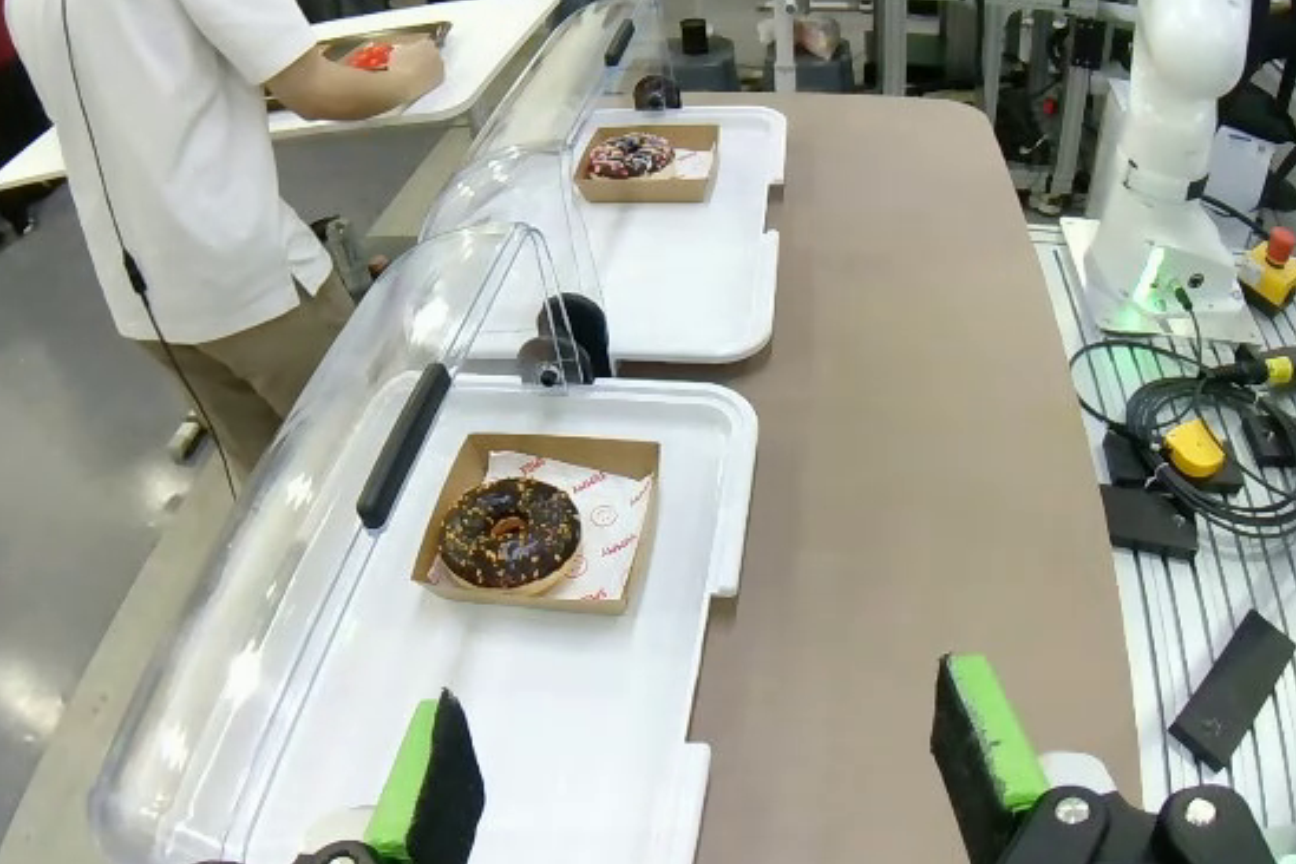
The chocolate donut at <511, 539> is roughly 9 centimeters across.
